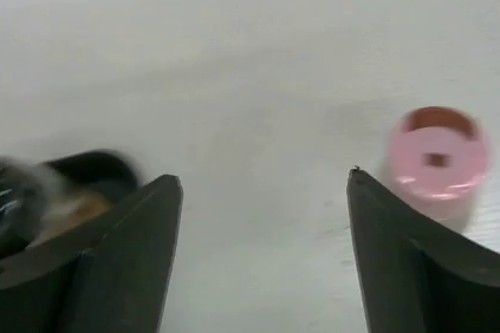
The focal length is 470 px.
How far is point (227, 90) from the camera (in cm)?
37.2
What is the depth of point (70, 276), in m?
0.073
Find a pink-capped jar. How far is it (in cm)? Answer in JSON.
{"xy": [437, 154], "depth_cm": 21.1}
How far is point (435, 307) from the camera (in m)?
0.067
